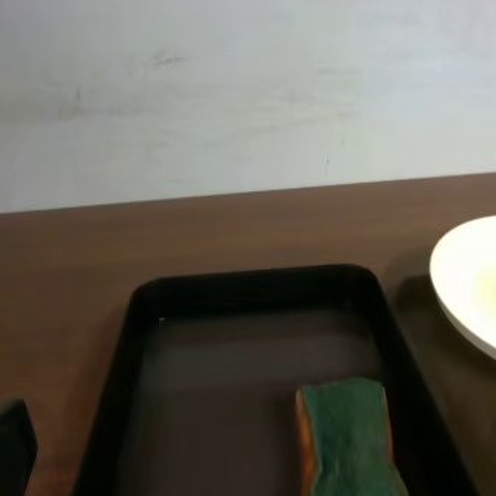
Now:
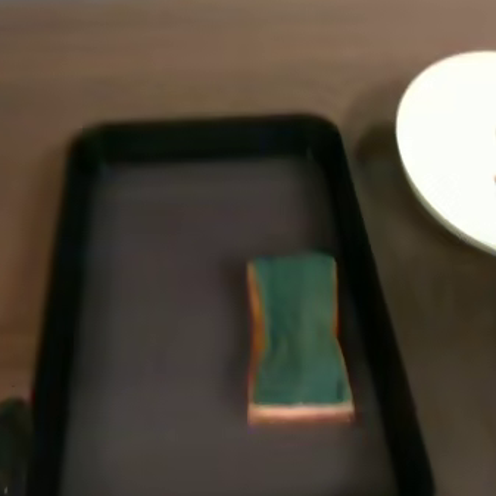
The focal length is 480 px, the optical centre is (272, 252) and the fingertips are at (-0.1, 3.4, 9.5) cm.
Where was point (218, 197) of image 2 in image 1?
[265, 341]
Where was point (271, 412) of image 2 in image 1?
out of view
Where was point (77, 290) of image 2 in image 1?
[125, 425]
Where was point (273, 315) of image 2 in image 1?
[322, 437]
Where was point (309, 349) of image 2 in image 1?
[363, 469]
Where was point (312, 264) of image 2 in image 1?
[360, 385]
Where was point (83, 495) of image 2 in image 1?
out of view
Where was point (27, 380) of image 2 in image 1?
out of view
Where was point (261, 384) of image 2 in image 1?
out of view
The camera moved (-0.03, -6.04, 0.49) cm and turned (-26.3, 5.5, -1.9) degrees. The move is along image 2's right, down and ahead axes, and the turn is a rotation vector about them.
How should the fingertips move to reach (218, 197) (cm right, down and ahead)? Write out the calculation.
Match in image 1: (265, 341)
Lens distortion: small
Without the rotation = (265, 341) rotated by (26.3, -5.5, 1.9) degrees = (218, 115)
Parallax in y = 115 - 197 = -82 px
Pixels from centre = 115 - 252 = -137 px
Depth = (focal length * move down - pixels from centre * move ahead) / parallax = (480 * (-6.04) - (-137) * 0.49) / (-82) = (-2899.2 - (-67.13)) / (-82) = -2832.07 / (-82) = 34.5 cm
Right of the camera = (x - centre x) * depth / focal length = (218 - 272) * 34.5 / 480 = -3.9 cm
Down from the camera = (y - centre y) * depth / focal length = (197 - 252) * 34.5 / 480 = -4.0 cm
Offset = (right, down, depth) - fingertips = (-3.9, -4.0, 34.5) - (-0.1, 3.4, 9.5) = (-3.8, -7.4, 25.0) cm
Is that point where the fingertips would close? no
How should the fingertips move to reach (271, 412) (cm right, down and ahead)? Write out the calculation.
Match in image 1: out of view, so can't triangulate
Depth: about 24.5 cm
Right of the camera = (x - centre x) * depth / focal length = (271 - 272) * 24.5 / 480 = -0.1 cm
Down from the camera = (y - centre y) * depth / focal length = (412 - 252) * 24.5 / 480 = 8.2 cm
Offset = (right, down, depth) - fingertips = (-0.1, 8.2, 24.5) - (-0.1, 3.4, 9.5) = (0.0, 4.8, 15.0) cm
Is that point where the fingertips would close? no
